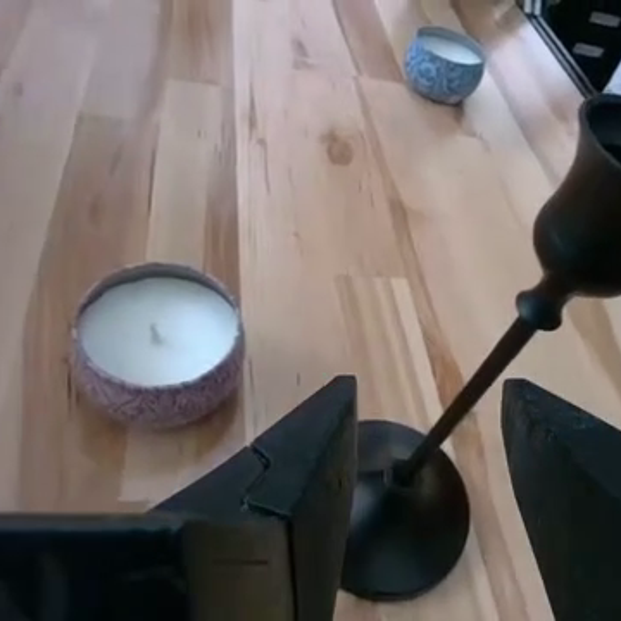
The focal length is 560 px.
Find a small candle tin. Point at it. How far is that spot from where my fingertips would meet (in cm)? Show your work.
Where the fingertips would meet: pixel (434, 414), depth ≈ 11.0 cm
Small candle tin: pixel (164, 406), depth ≈ 19.6 cm
Ahead = object depth − fingertip depth = 19.6 − 11.0 = 8.6 cm
Right of the fingertips ≈ -8.6 cm
Down from the fingertips ≈ 1.2 cm
Straight-line distance = √(ahead² + right² + down²) = √(8.6² + (-8.6)² + 1.2²) = 12.2 cm
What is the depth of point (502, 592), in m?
0.21
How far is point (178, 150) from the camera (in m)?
0.33
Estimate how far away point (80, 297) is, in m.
0.24
